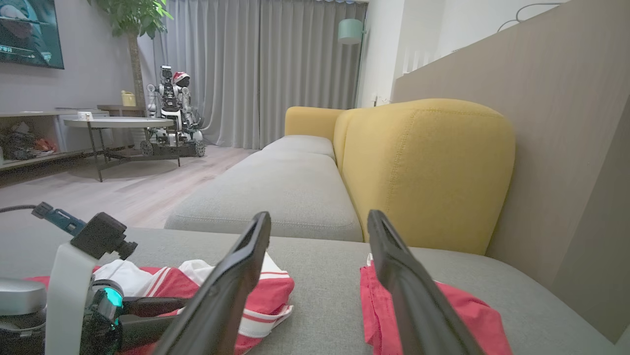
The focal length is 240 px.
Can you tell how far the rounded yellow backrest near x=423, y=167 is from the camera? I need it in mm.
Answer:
528 millimetres
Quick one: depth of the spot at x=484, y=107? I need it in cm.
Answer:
53.2 centimetres
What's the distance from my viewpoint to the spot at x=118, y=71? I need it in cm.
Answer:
275.6 centimetres
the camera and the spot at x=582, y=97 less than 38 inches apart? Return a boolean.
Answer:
true
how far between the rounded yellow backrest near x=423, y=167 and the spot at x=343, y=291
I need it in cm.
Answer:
32.4 centimetres
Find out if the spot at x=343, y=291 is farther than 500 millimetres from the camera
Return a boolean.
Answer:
false
